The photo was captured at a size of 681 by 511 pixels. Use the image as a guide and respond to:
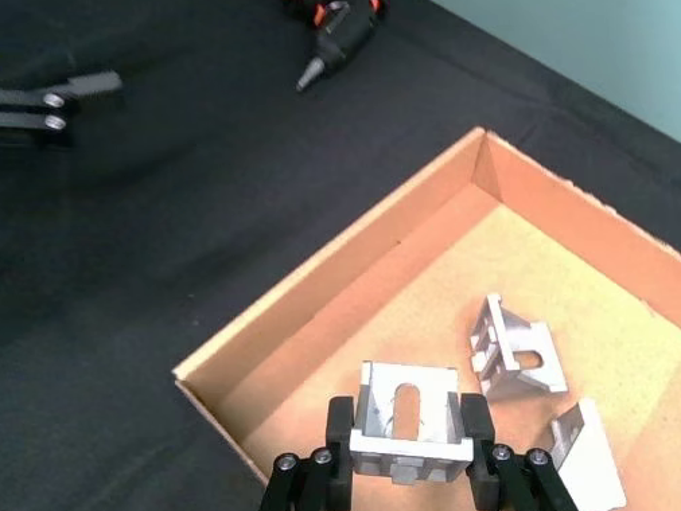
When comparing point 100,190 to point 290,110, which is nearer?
point 100,190

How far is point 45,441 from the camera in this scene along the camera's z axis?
0.233 meters

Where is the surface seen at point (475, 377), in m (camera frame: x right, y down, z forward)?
(0.063, 0.057, 0.248)

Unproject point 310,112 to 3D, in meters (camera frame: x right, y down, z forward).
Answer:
(-0.020, -0.094, 0.345)

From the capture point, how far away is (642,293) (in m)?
0.268

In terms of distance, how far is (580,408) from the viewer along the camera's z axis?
0.667 ft

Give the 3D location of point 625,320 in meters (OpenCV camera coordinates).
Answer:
(0.146, 0.033, 0.265)

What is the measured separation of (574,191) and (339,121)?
153 mm

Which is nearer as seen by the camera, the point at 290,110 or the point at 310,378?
the point at 310,378

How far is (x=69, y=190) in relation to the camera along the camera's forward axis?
1.002 feet

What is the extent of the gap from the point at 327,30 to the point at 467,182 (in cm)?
14.7

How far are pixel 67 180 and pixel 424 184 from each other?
20.3 centimetres

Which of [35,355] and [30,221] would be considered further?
[30,221]

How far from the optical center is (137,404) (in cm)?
24.2

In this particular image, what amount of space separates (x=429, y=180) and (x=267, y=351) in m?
0.117

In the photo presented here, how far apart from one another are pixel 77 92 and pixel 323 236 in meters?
0.136

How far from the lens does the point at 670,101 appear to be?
58.7cm

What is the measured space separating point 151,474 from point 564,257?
0.747ft

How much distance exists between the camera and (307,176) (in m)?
0.315

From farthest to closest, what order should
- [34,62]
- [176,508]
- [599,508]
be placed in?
1. [34,62]
2. [176,508]
3. [599,508]

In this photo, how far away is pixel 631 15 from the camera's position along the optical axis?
0.562 metres

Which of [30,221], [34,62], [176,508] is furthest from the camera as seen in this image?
[34,62]

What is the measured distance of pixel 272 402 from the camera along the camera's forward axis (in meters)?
0.241
